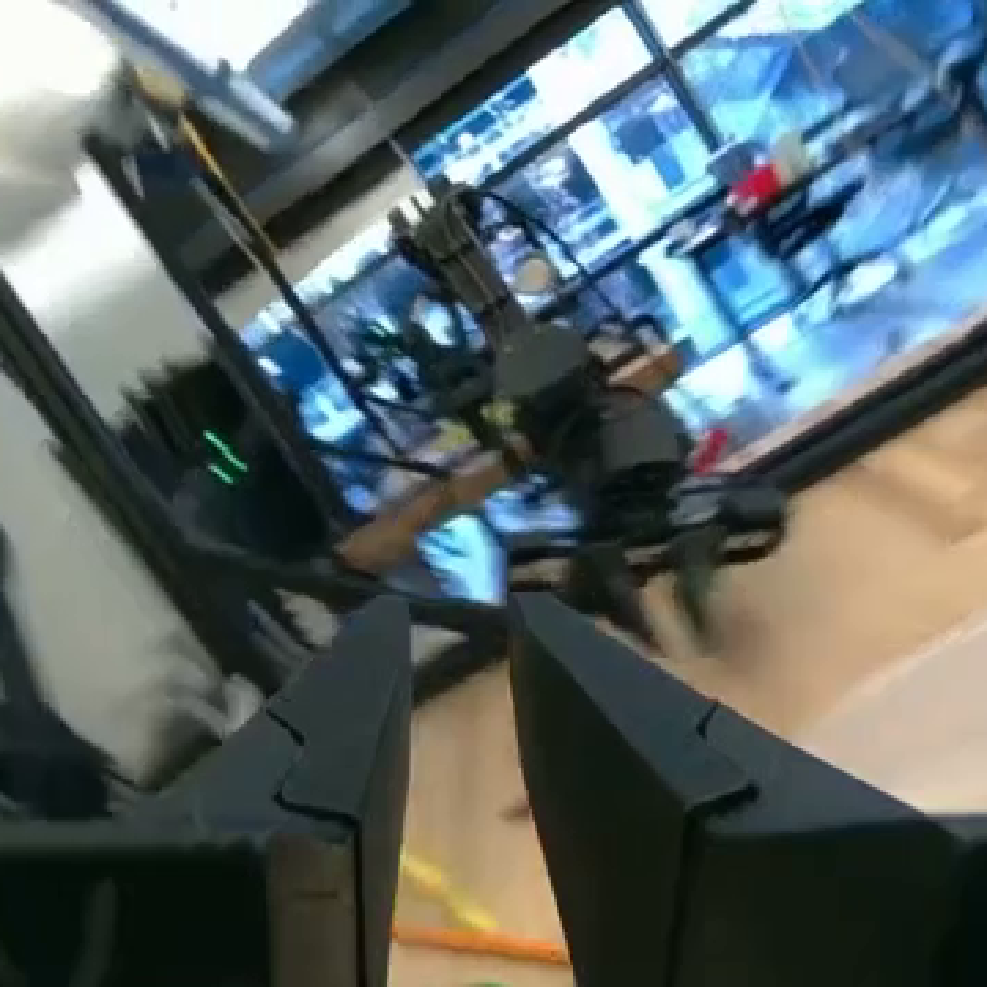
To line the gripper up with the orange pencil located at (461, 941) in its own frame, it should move 23 millimeters right and 323 millimeters down.
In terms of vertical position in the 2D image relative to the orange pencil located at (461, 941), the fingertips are further up.
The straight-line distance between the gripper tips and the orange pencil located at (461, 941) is 412 millimeters.
